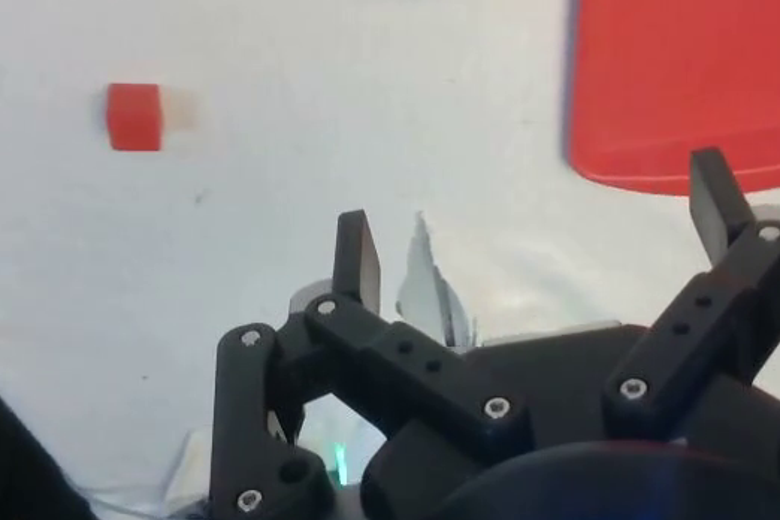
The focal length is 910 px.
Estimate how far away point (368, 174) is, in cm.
62.8
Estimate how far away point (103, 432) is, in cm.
83.5
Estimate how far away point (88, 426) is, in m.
0.826
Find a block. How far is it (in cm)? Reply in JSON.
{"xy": [133, 105], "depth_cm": 54.3}
